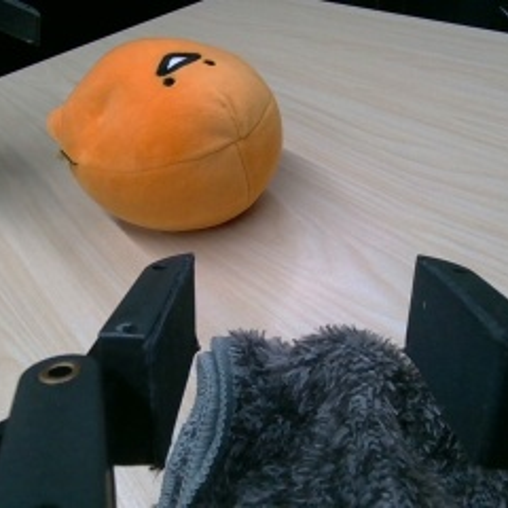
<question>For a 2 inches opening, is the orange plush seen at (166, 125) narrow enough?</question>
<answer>No</answer>
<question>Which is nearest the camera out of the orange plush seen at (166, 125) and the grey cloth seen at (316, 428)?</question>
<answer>The grey cloth</answer>
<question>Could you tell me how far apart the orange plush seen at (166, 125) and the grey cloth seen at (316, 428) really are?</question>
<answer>168 millimetres</answer>
